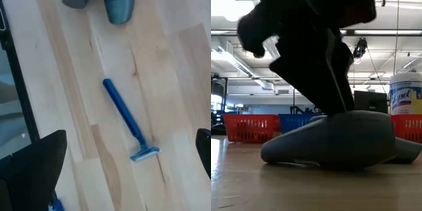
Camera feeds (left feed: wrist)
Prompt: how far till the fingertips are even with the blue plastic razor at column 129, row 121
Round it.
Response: About 5in, forward only.

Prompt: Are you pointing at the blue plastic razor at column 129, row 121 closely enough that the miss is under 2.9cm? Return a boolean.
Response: False

